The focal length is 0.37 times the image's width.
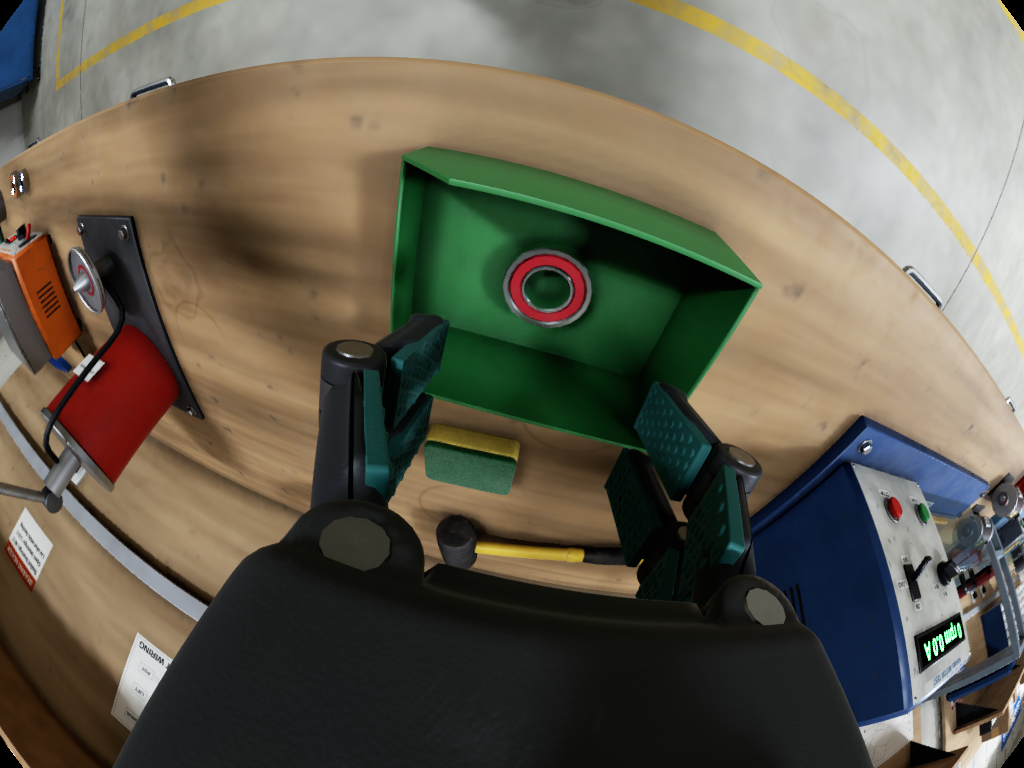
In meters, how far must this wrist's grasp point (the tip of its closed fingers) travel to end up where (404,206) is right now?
0.16

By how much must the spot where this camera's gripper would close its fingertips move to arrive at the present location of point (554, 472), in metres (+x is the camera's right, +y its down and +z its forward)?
(0.040, 0.085, 0.285)

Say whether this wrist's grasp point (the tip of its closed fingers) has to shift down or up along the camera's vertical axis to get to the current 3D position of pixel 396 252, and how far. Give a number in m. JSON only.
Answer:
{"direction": "up", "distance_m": 0.097}

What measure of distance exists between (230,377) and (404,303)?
1.062 ft

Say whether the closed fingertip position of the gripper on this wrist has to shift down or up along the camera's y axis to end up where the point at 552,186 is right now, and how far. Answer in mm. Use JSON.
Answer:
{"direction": "up", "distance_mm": 118}

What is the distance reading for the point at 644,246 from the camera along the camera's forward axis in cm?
22.9

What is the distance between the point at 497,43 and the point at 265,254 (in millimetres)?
912

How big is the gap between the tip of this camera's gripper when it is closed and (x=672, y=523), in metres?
0.06

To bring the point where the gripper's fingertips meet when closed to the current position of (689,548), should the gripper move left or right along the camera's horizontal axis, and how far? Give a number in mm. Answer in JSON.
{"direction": "right", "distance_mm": 33}

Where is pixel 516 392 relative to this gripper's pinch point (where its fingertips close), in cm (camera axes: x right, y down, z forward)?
(-0.5, -0.9, 13.1)

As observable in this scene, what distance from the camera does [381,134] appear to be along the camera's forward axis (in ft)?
0.66

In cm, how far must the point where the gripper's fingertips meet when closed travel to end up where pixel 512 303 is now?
14.7

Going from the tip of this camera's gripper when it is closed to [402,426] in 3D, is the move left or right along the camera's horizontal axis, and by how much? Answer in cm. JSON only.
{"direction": "left", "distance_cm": 4.2}

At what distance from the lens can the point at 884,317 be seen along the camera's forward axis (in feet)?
0.70

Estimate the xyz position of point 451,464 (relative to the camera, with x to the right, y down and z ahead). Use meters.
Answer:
(-0.062, 0.083, 0.375)

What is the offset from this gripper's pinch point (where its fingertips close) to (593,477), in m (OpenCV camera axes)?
(0.085, 0.091, 0.282)

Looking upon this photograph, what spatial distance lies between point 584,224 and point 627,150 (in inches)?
2.26

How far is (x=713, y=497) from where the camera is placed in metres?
0.08

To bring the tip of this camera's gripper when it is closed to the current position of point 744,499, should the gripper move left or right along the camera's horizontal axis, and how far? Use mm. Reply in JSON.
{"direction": "right", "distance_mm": 43}

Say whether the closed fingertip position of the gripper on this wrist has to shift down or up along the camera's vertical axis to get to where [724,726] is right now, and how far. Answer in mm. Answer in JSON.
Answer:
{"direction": "down", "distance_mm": 18}
